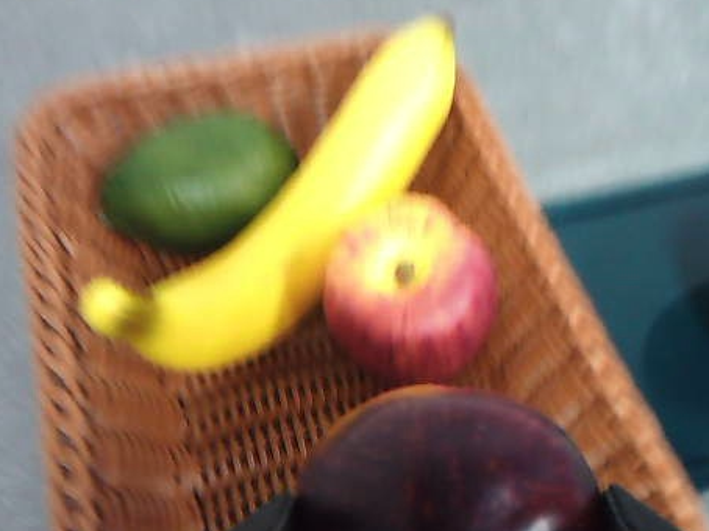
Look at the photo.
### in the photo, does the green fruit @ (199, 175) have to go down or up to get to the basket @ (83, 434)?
down

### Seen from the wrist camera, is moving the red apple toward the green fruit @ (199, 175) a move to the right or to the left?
left

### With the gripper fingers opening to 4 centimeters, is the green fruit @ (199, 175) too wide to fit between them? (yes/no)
Yes

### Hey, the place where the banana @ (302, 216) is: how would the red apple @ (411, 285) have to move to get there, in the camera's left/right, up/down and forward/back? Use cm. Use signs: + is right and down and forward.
-5, -3, 3

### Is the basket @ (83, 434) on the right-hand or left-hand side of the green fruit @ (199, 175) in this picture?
left

